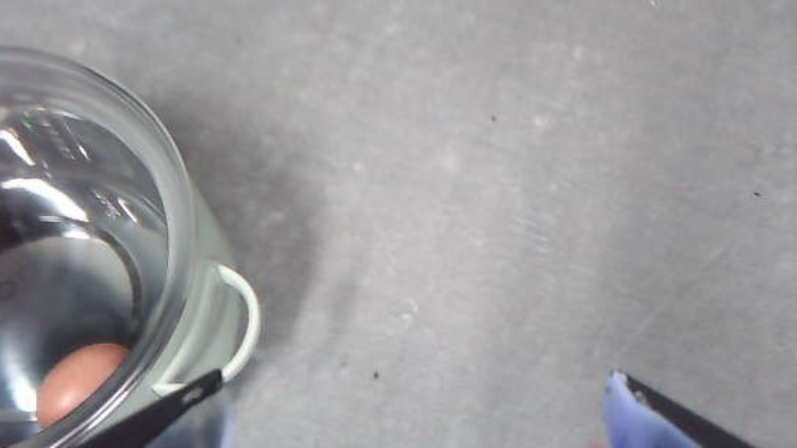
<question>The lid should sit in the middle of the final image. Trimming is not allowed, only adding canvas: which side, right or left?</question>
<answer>left</answer>
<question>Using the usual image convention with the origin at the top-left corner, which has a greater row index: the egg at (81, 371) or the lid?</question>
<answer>the egg</answer>
